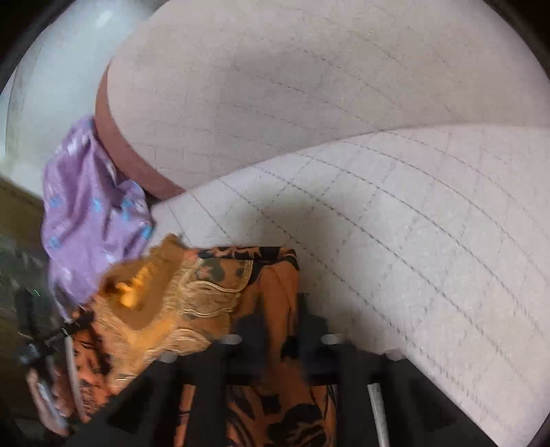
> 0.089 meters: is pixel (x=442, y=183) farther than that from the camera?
Yes.
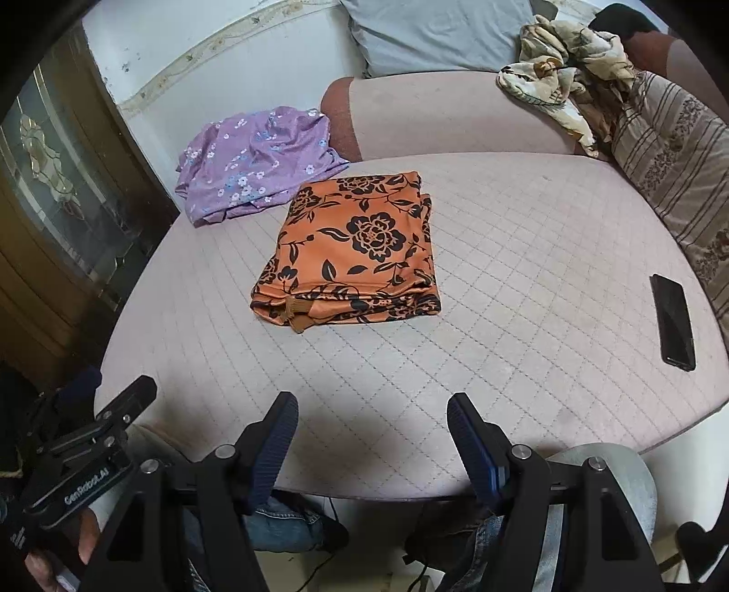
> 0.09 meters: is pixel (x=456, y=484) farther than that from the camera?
Yes.
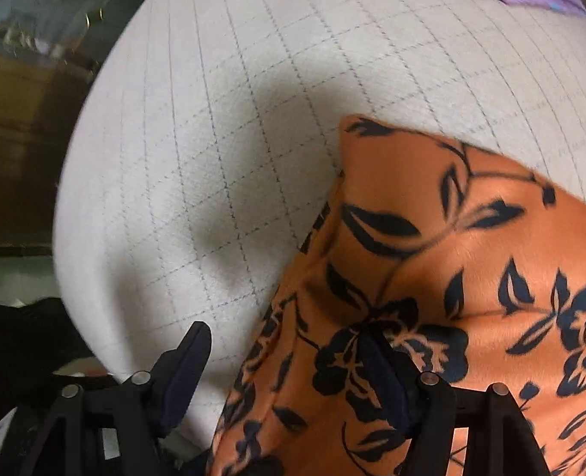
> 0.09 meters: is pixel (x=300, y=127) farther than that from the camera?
Yes.
